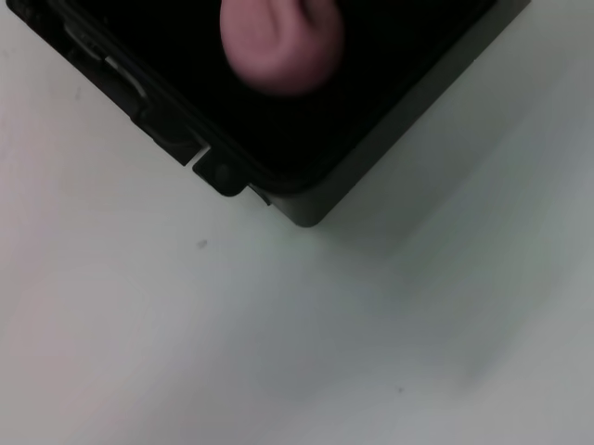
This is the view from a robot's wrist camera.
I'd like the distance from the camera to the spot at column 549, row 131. roughly 0.295 m
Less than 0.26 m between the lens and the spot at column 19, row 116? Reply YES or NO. NO
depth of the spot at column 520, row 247 roughly 0.290 m
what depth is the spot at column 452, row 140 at roughly 0.296 m
